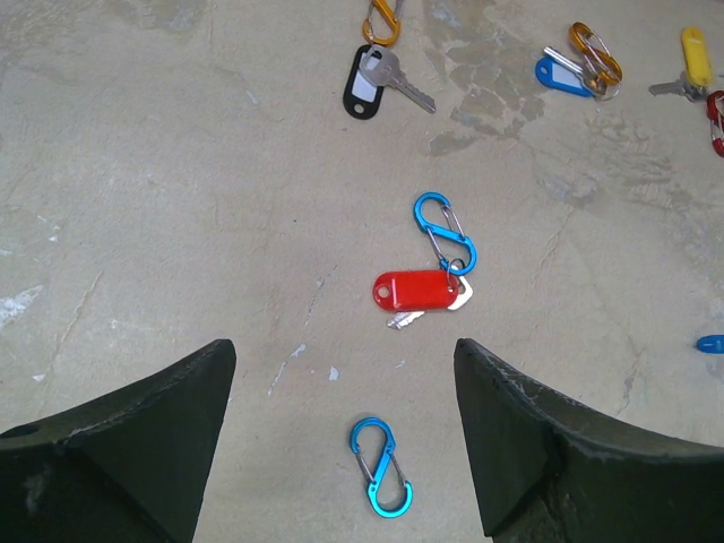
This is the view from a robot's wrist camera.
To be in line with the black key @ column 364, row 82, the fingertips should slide 8 millimetres to the right.
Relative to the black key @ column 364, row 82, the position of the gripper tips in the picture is lower.
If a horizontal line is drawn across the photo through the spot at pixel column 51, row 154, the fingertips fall below it.
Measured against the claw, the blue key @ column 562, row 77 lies right.
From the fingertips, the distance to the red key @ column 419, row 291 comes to 104 millimetres.
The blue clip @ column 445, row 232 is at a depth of 252 millimetres.
